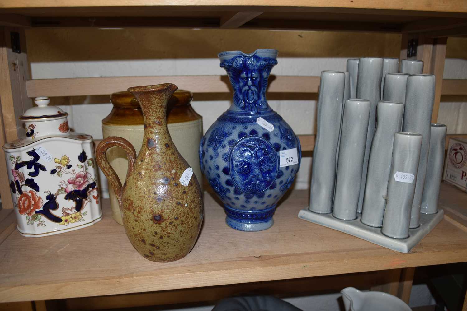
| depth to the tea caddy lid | 0.720m. |
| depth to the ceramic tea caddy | 0.725m. |
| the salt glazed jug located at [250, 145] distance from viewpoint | 0.684m. |
